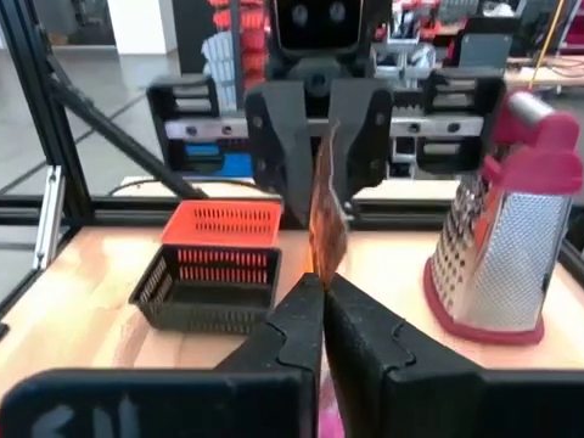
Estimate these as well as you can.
[request] How far back is the spot at [257, 218] relative to the spot at [495, 161], as seen by the camera? Report lengths in cm. Round it.
[reply] 20 centimetres
[request] How far are the spot at [163, 288] and the spot at [478, 27] from each other? Report lengths in cm. Round it.
[reply] 204 centimetres
[request] depth from camera for the spot at [478, 27]
Report lengths in cm. Round it.
[reply] 191 centimetres
